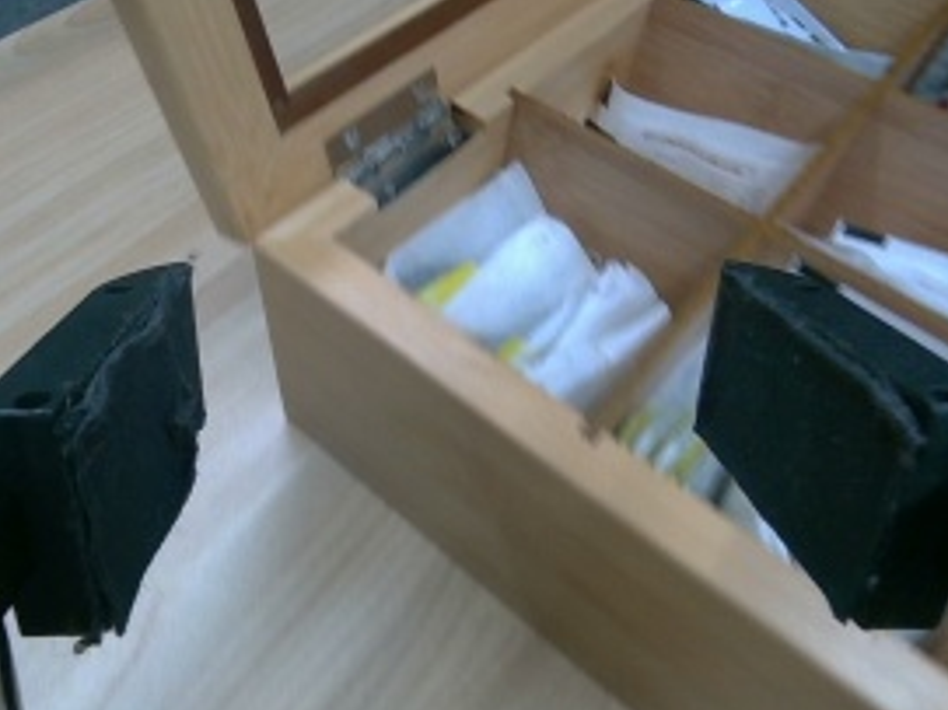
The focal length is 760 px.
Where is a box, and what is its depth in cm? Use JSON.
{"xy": [260, 113], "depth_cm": 15.7}
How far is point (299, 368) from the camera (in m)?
0.189
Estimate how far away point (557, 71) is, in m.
0.205
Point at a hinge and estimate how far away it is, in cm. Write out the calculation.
Pixel: (383, 148)
Edge pixels: (376, 110), (420, 174)
Size in pixels = sqrt((420 - 376)^2 + (174 - 110)^2) = 78 px
Real size ≈ 1.8 cm
Distance from the camera = focal length * real size / size in pixels = 760 * 1.8 / 78 = 17.5 cm
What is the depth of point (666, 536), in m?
0.126
